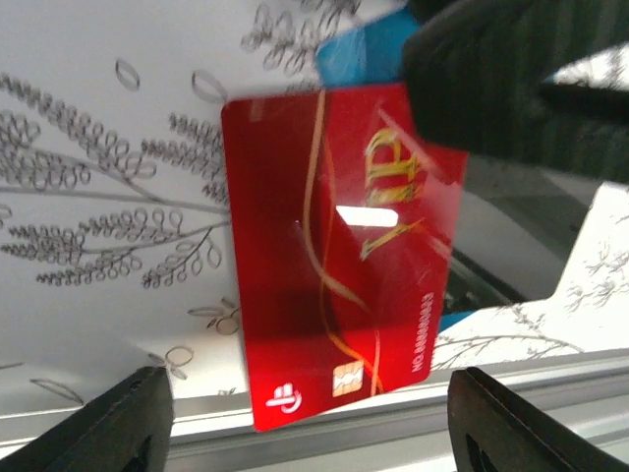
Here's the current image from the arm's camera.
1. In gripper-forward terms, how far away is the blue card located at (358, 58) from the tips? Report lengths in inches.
0.6 inches
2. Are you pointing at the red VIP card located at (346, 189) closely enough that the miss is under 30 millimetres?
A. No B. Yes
A. No
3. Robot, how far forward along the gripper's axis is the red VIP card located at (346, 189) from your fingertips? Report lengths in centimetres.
1.5 centimetres
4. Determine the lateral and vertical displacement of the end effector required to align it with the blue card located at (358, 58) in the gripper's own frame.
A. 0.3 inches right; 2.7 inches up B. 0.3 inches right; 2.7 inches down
A. 0.3 inches right; 2.7 inches up
